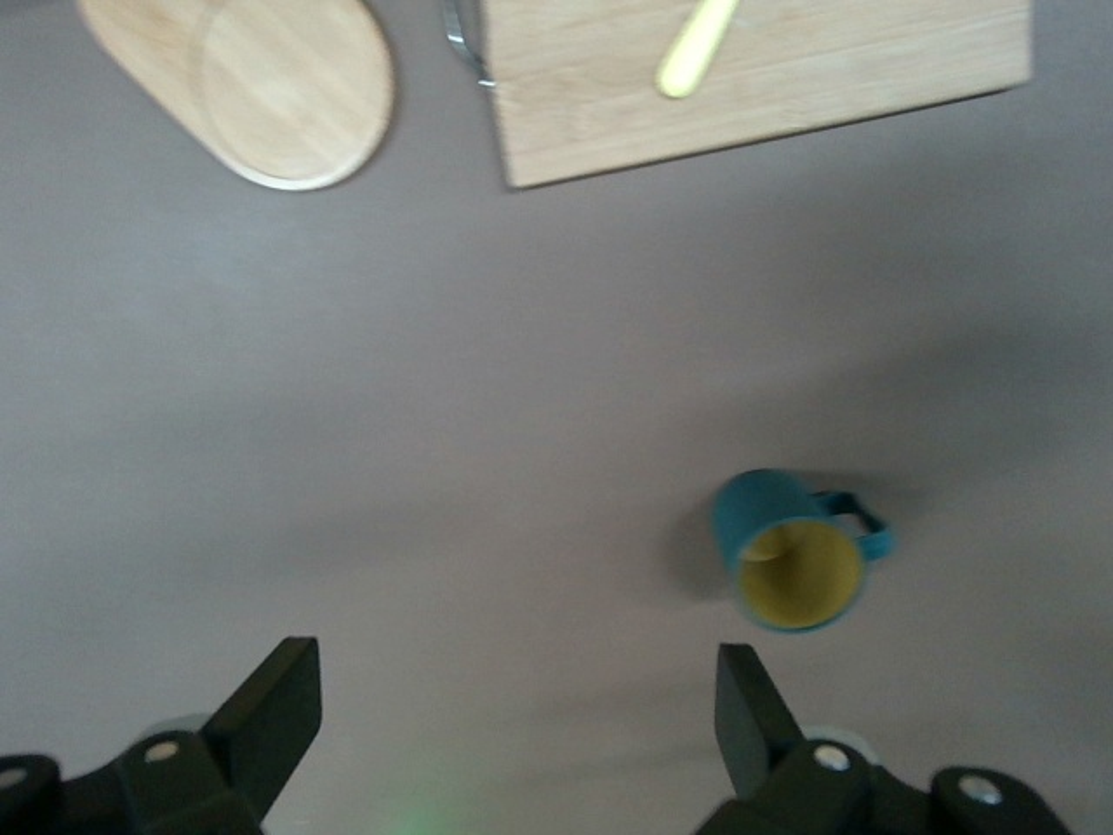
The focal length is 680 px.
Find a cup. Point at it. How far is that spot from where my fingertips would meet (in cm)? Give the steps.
Where the fingertips would meet: pixel (519, 680), depth: about 16.4 cm
Cup: pixel (797, 547), depth: about 49.0 cm
Ahead = object depth - fingertip depth = 49.0 - 16.4 = 32.6 cm
Right of the fingertips: about 18.2 cm
Down from the fingertips: about 2.7 cm
Distance = sqrt(ahead^2 + right^2 + down^2) = sqrt(32.6^2 + 18.2^2 + 2.7^2) = 37.4 cm
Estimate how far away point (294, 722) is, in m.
0.137
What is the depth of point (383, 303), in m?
0.479
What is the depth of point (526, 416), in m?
0.496
